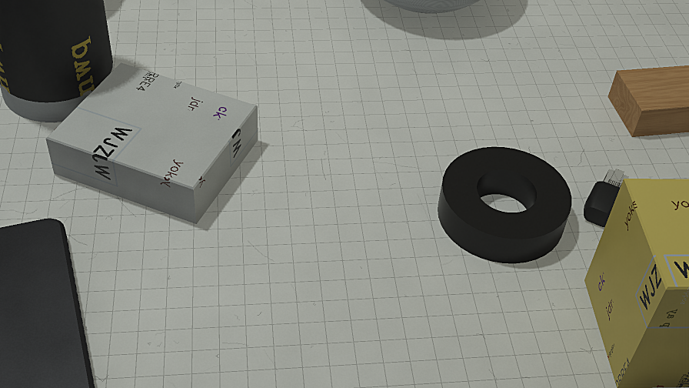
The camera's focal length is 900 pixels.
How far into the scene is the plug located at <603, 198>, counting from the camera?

19.2 in

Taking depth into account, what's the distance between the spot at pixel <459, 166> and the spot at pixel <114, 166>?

7.2 in

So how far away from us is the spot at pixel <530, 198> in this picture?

19.3 in

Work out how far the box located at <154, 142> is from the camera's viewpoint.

18.8 in

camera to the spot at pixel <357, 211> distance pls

19.3 in

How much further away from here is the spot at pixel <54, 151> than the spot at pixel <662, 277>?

4.3 in

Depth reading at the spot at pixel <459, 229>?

18.5 in

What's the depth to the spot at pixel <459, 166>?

19.3 in

